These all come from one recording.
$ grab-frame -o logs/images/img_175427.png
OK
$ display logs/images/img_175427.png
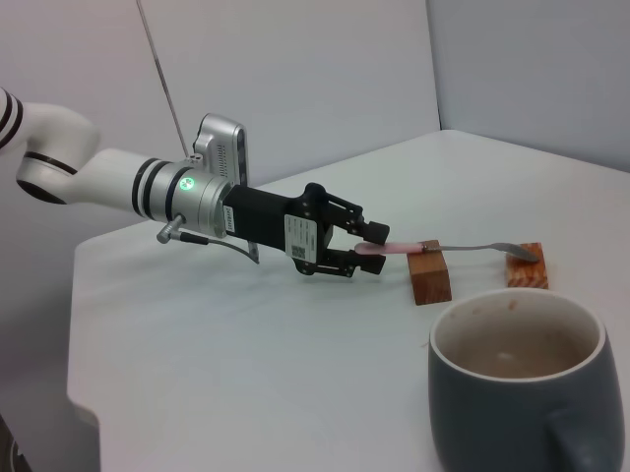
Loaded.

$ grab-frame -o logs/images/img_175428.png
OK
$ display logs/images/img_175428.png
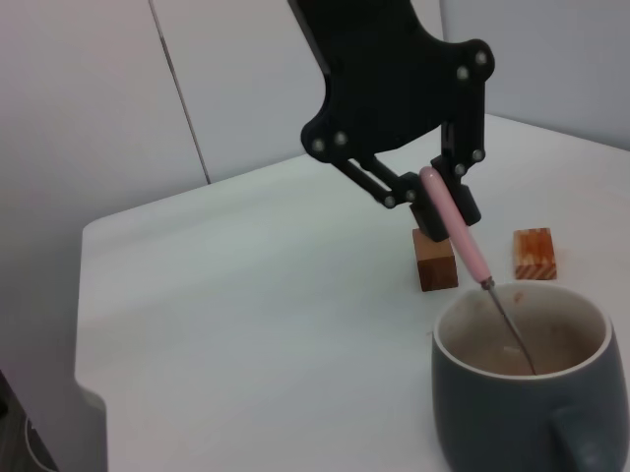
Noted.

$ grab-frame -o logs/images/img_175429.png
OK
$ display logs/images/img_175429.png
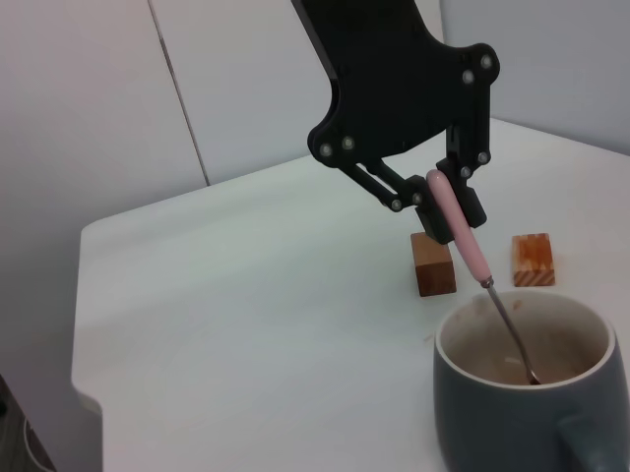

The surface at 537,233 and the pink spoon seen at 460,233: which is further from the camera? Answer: The surface at 537,233.
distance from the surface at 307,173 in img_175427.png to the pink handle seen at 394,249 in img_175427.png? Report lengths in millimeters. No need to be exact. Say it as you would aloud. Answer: Four hundred fifteen millimetres.
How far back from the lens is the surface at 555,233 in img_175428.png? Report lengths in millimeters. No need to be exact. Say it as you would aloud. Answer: Five hundred thirty-two millimetres.
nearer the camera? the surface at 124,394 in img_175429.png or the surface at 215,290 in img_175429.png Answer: The surface at 124,394 in img_175429.png.
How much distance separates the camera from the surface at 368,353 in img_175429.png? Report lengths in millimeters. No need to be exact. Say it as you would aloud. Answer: Four hundred thirty-six millimetres.
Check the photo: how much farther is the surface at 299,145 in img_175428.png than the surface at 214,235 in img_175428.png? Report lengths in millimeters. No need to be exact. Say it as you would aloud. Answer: Two hundred eight millimetres.
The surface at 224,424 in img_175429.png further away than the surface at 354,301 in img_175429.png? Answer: No.
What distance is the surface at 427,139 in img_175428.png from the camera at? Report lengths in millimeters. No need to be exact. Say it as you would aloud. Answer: Eight hundred forty-nine millimetres.
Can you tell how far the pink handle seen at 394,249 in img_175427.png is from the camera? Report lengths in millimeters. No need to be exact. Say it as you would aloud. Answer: Five hundred fourteen millimetres.
